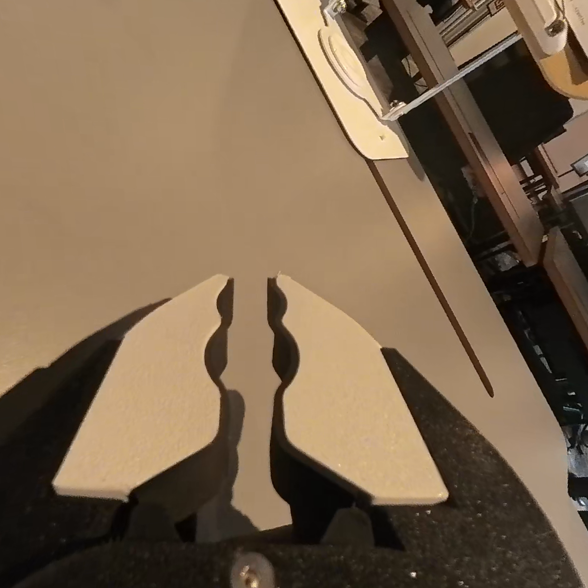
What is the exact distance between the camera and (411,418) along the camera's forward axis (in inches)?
3.03

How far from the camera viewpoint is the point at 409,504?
63 millimetres

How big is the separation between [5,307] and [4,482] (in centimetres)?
7.5

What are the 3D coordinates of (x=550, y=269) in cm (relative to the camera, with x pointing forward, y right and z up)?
(146.3, 86.5, 8.3)

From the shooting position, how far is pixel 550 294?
1570mm

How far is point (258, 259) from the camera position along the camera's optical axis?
21.3cm

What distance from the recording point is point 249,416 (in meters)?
0.17

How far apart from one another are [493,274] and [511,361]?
66.10 inches

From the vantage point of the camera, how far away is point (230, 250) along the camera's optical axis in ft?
0.65

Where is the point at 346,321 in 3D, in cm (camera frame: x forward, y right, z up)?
(10.3, 1.3, -0.7)

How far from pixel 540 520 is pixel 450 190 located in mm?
1698

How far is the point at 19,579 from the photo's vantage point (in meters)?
0.05

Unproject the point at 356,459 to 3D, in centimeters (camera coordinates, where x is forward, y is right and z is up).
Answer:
(6.8, 1.0, -2.8)

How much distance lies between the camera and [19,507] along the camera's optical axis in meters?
0.05

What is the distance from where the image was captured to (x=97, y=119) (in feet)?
0.54
